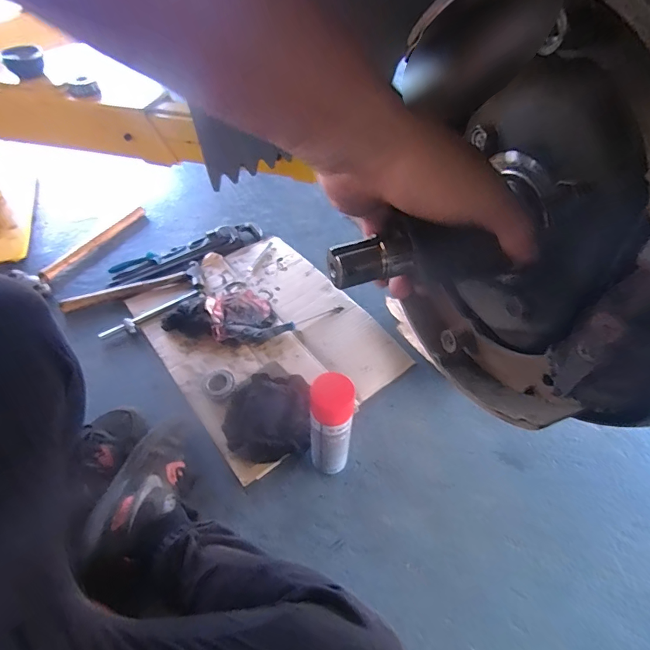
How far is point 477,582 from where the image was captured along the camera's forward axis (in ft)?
2.11

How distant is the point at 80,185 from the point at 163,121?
3.774 ft

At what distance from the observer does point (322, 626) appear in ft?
1.33

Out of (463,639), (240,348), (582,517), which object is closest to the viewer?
(463,639)

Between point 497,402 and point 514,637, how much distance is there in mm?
499

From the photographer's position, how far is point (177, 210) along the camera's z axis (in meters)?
1.31

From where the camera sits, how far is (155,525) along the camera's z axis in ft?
2.01

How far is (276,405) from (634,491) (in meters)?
0.66

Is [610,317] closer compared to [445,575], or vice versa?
[610,317]

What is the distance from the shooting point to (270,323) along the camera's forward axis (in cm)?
96.8

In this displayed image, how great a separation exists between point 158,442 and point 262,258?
56.4 centimetres

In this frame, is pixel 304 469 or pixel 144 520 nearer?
pixel 144 520

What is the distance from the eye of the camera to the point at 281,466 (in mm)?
751

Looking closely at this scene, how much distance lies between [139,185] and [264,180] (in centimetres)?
69.3

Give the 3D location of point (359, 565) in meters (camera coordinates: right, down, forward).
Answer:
(0.054, 0.377, 0.645)

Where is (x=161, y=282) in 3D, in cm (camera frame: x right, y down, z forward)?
(-41.4, -10.7, 104.0)

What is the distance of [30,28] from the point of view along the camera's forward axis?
3.666 feet

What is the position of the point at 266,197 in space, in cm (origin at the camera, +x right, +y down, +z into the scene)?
(-18.3, -40.2, 129.6)

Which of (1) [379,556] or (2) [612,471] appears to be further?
(2) [612,471]

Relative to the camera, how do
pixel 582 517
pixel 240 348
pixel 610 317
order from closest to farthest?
pixel 610 317 → pixel 582 517 → pixel 240 348

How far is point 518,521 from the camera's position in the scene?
0.69 m

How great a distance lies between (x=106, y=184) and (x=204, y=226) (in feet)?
2.49

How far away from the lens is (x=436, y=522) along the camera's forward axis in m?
0.69
